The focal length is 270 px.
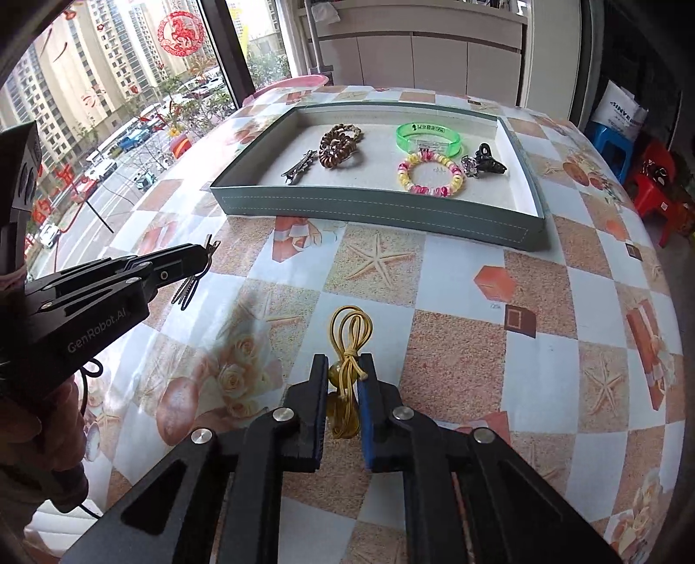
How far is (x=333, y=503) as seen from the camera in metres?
0.112

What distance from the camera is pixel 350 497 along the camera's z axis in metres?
0.113

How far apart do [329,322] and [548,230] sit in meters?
0.209

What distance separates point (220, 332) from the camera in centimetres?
17.8

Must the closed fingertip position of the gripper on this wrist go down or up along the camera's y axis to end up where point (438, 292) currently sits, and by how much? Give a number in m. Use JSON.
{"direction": "up", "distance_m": 0.039}

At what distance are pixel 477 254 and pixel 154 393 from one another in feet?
0.877

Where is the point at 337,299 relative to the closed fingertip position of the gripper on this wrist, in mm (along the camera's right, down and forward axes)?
(-3, -35, 49)

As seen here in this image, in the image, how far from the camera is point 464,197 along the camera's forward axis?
0.679ft

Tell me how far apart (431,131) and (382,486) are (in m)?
0.357

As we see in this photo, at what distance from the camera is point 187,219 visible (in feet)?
0.845

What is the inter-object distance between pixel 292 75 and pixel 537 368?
176.1 centimetres

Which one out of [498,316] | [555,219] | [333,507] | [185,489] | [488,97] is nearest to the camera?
[185,489]

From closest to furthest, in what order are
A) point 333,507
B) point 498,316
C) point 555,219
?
point 333,507
point 498,316
point 555,219

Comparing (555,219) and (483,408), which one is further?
(555,219)

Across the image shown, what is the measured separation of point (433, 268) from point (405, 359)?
0.228ft

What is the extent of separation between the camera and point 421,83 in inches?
41.40

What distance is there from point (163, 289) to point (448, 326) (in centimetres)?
24.1

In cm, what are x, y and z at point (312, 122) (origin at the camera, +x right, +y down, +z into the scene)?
(-4.1, -25.5, 33.2)

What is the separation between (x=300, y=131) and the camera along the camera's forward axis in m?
0.329

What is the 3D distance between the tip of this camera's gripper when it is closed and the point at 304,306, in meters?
0.063

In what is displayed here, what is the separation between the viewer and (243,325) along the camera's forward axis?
178 mm

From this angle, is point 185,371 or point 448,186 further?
point 448,186

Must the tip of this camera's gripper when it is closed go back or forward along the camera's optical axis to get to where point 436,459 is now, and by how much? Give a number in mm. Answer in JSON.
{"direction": "back", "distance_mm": 72}

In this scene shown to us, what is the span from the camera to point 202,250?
0.505 feet

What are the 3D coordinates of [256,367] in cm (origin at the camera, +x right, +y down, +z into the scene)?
(-5.3, 4.6, 16.1)

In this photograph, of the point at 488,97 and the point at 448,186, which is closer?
the point at 448,186

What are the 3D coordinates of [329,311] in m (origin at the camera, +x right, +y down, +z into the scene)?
(-0.007, 0.010, 0.174)
